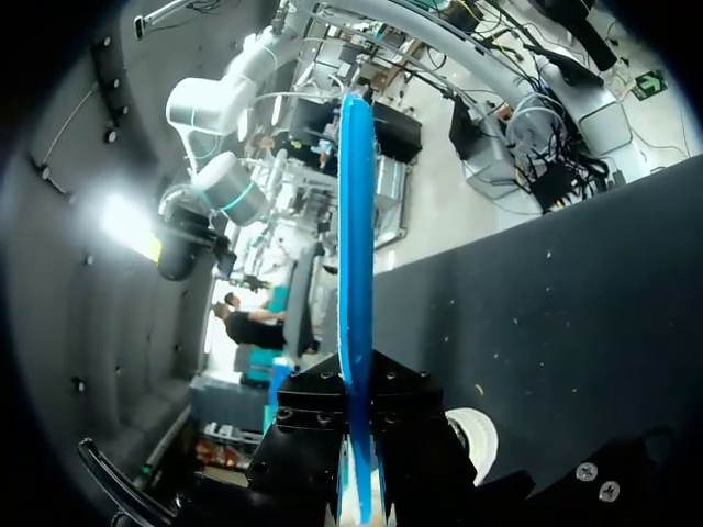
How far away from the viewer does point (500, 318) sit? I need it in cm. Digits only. 18.2
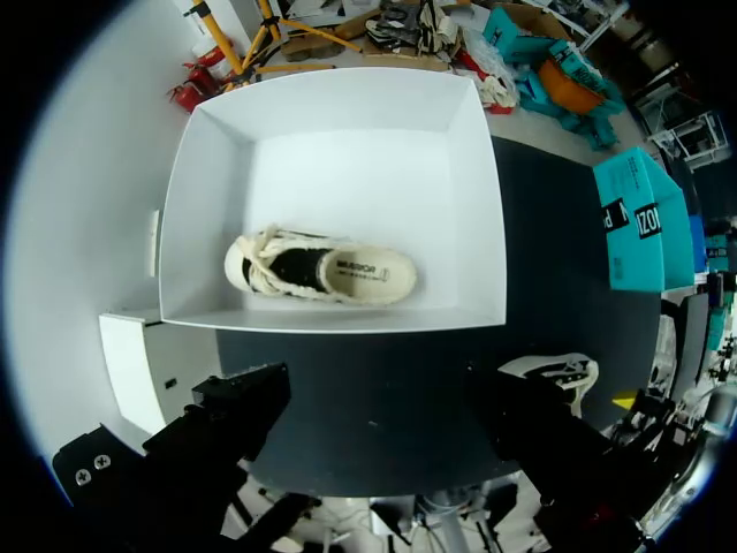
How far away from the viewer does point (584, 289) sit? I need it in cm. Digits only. 34.8
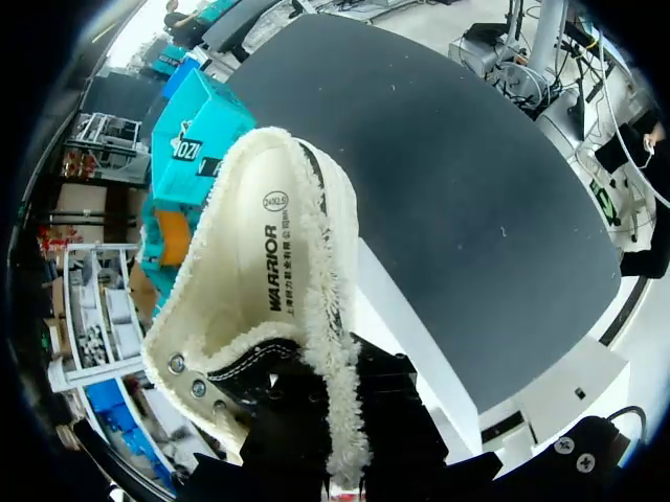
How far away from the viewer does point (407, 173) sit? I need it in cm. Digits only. 31.7
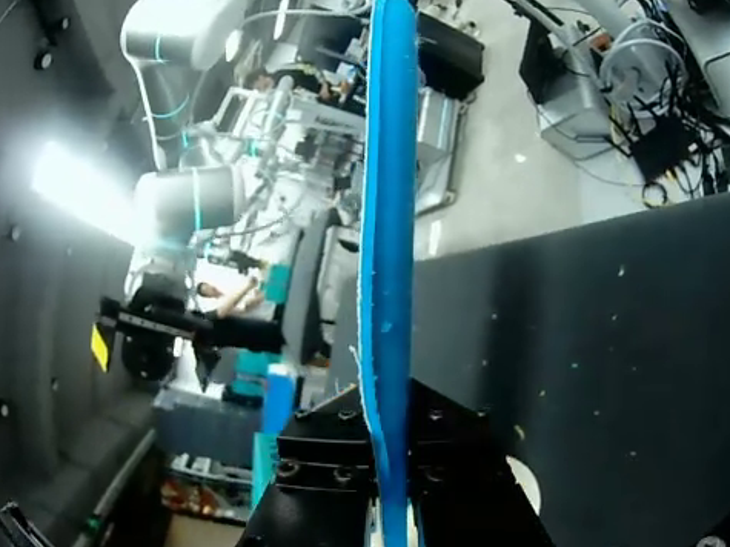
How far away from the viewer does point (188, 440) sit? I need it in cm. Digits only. 160.4
